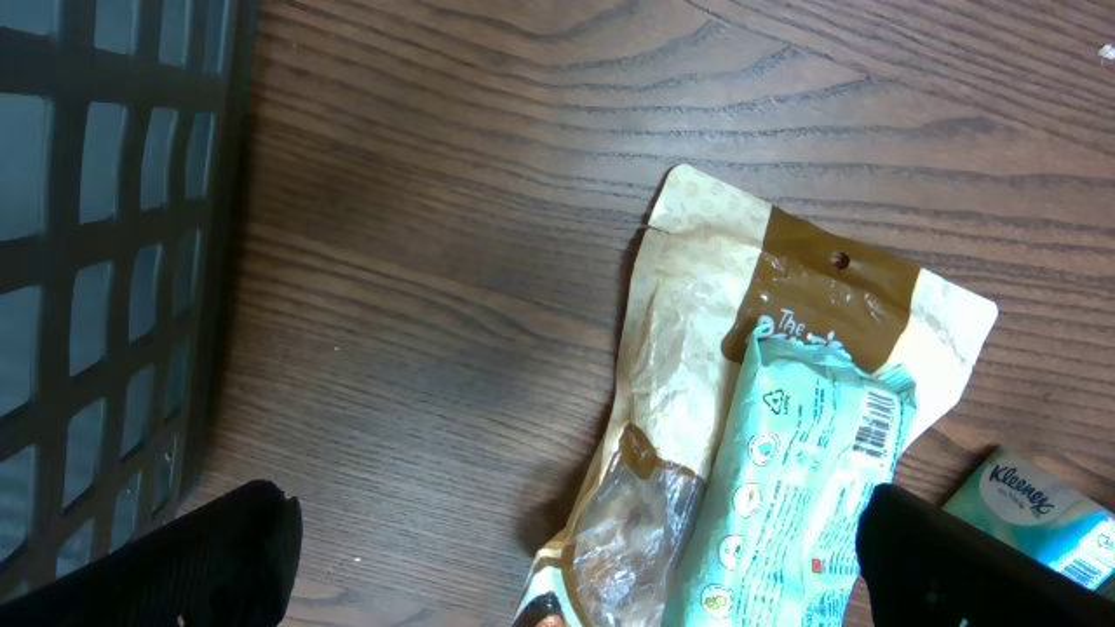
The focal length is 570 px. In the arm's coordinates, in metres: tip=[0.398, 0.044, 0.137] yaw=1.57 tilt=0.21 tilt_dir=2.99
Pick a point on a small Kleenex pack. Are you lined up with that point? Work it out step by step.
Small Kleenex pack: at (1013, 498)
Going straight down, the gripper lands at: (547, 310)
Offset right in the picture ≈ 0.193 m
Offset up in the picture ≈ -0.074 m
Picture right, in the arm's axes = (cos(yaw), sin(yaw)) = (cos(1.57), sin(1.57)) = (0.001, 1.000)
Picture up, in the arm's axes = (-sin(yaw), cos(yaw)) = (-1.000, 0.001)
Move = offset right · picture right + offset up · picture up = 0.193 · (0.001, 1.000) + (-0.074) · (-1.000, 0.001) = (0.074, 0.193) m
New position = tip + move = (0.398, 0.044) + (0.074, 0.193) = (0.472, 0.237) m
Length of the move = √(0.074² + 0.193²) = 0.207 m
Lined up (within 0.02 m)? 0.207 ≥ 0.02, so no
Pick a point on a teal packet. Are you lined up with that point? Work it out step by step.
Teal packet: at (823, 417)
Going straight down, the gripper lands at: (547, 310)
Offset right in the picture ≈ 0.100 m
Offset up in the picture ≈ -0.030 m
Picture right, in the arm's axes = (cos(yaw), sin(yaw)) = (cos(1.57), sin(1.57)) = (0.001, 1.000)
Picture up, in the arm's axes = (-sin(yaw), cos(yaw)) = (-1.000, 0.001)
Move = offset right · picture right + offset up · picture up = 0.100 · (0.001, 1.000) + (-0.030) · (-1.000, 0.001) = (0.030, 0.100) m
New position = tip + move = (0.398, 0.044) + (0.030, 0.100) = (0.428, 0.144) m
Length of the move = √(0.030² + 0.100²) = 0.104 m
Lined up (within 0.02 m)? 0.104 ≥ 0.02, so no
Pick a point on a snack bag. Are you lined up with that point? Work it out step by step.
Snack bag: at (744, 270)
Going straight down, the gripper lands at: (547, 310)
Offset right in the picture ≈ 0.074 m
Offset up in the picture ≈ 0.020 m
Picture right, in the arm's axes = (cos(yaw), sin(yaw)) = (cos(1.57), sin(1.57)) = (0.001, 1.000)
Picture up, in the arm's axes = (-sin(yaw), cos(yaw)) = (-1.000, 0.001)
Move = offset right · picture right + offset up · picture up = 0.074 · (0.001, 1.000) + 0.020 · (-1.000, 0.001) = (-0.020, 0.074) m
New position = tip + move = (0.398, 0.044) + (-0.020, 0.074) = (0.378, 0.118) m
Length of the move = √((-0.020)² + 0.074²) = 0.077 m
Lined up (within 0.02 m)? 0.077 ≥ 0.02, so no
